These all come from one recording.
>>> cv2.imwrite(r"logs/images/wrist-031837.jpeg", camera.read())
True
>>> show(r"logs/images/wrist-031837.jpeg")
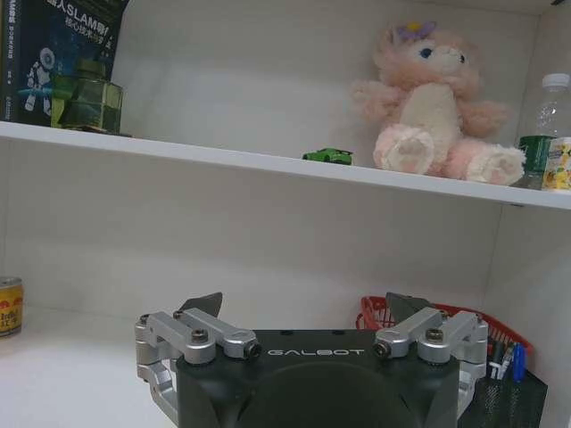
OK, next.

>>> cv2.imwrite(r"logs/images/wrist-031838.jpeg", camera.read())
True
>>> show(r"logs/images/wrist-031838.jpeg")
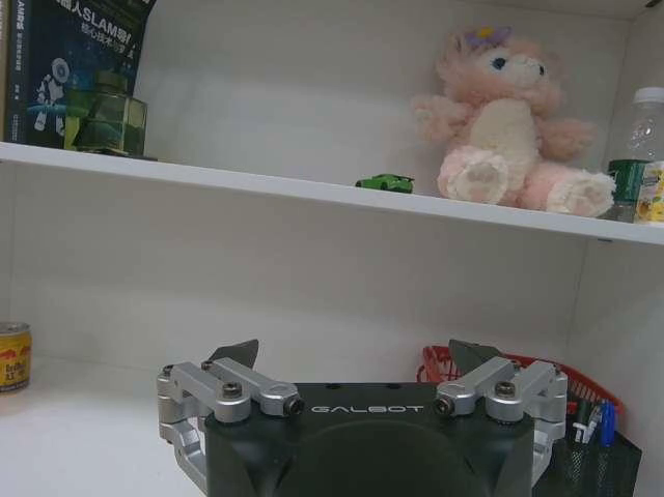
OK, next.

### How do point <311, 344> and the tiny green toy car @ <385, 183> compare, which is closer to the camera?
the tiny green toy car @ <385, 183>

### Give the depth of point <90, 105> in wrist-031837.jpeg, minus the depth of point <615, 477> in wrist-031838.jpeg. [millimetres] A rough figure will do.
105 mm

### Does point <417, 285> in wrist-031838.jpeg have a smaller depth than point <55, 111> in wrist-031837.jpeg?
no

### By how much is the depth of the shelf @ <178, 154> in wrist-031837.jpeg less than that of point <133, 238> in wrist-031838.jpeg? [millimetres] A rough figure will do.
255 mm

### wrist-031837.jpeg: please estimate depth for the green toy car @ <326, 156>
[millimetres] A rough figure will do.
484 mm

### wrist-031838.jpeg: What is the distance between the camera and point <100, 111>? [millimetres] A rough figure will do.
545 mm

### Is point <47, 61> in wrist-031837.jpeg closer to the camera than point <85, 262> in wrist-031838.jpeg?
yes

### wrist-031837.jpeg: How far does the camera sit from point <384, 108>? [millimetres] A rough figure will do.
558 mm

